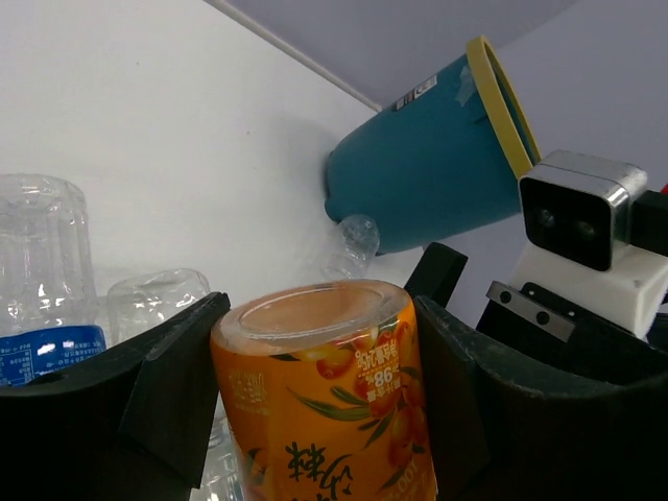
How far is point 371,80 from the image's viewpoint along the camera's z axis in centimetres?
84.9

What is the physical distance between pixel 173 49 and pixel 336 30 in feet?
1.117

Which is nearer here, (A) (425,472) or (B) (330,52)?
(A) (425,472)

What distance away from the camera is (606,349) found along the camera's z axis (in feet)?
0.510

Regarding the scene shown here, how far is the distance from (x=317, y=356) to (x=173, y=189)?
1.138 feet

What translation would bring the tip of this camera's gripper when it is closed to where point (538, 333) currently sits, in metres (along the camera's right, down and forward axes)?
(0.099, 0.020, 0.039)

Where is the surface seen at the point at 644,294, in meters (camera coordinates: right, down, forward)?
(0.123, 0.015, 0.161)

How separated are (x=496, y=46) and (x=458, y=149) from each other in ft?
1.673

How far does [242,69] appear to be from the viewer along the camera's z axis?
0.548m

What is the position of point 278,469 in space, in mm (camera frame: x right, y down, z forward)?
(-14, 52, 98)

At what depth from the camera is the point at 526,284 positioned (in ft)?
0.651

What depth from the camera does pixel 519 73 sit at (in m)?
0.815

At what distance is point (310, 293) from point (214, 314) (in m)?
0.034

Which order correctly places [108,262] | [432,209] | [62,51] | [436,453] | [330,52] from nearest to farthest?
[436,453] → [108,262] → [62,51] → [432,209] → [330,52]

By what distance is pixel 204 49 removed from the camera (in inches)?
19.57

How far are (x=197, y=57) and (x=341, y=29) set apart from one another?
0.318 meters

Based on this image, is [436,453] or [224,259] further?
[224,259]

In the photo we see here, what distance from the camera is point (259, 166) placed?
51.1cm

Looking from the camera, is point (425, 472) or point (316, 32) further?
point (316, 32)

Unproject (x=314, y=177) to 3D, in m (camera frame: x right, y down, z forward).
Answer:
(-0.033, -0.116, 0.605)

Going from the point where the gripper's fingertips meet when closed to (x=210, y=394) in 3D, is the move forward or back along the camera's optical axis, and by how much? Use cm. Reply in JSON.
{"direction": "back", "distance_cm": 2.6}

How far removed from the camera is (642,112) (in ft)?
2.274

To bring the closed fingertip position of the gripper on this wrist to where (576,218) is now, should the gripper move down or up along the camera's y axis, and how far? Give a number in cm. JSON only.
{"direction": "up", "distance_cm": 3.2}

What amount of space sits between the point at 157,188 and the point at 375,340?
0.340 m

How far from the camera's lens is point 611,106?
72.0 centimetres

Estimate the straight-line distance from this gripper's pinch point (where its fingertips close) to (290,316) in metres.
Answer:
0.021

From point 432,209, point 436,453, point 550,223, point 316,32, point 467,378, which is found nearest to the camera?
point 467,378
